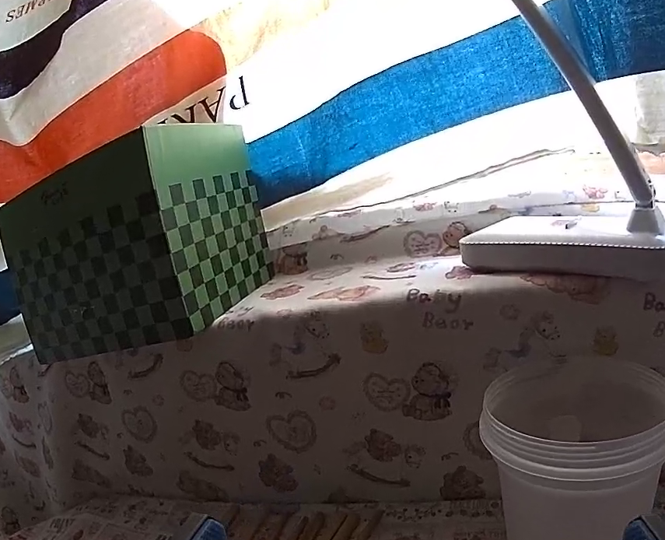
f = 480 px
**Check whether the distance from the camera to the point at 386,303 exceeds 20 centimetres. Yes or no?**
yes

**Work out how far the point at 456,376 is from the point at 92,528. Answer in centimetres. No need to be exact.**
~33 centimetres

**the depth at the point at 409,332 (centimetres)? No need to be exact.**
~27 centimetres

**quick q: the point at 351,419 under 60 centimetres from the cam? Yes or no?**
yes

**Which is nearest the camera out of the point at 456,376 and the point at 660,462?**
the point at 660,462

